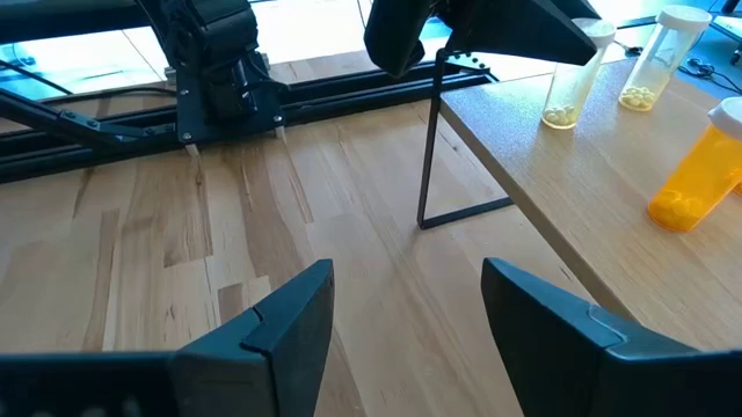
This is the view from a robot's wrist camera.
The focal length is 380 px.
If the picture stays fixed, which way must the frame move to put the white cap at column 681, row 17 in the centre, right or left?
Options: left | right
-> right
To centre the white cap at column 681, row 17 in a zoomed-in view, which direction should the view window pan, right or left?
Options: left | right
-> right
